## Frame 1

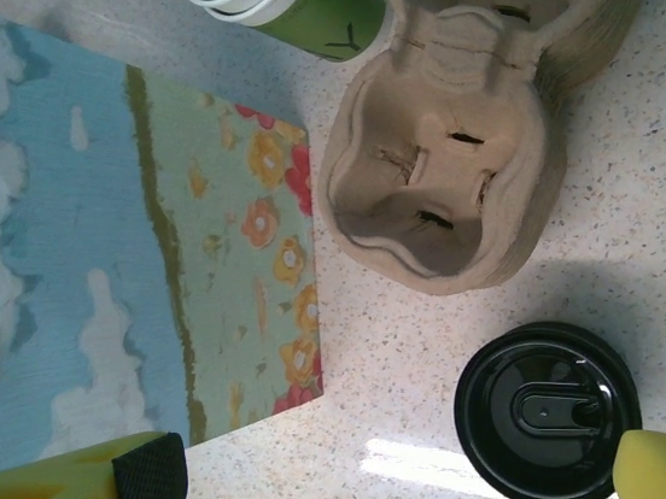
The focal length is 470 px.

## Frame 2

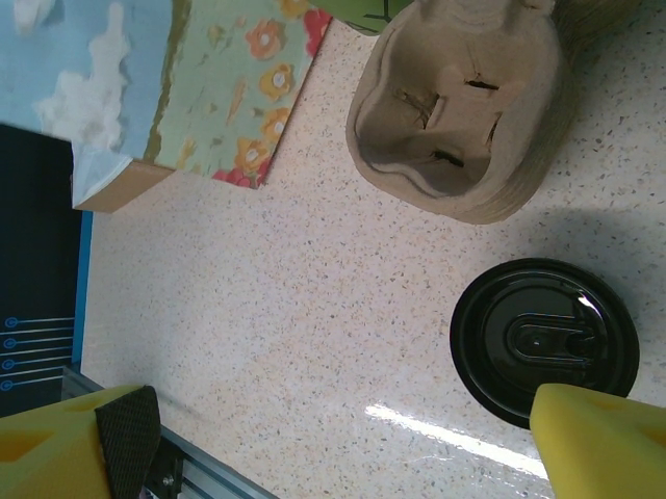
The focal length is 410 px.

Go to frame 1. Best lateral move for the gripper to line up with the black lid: right.
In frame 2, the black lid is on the right.
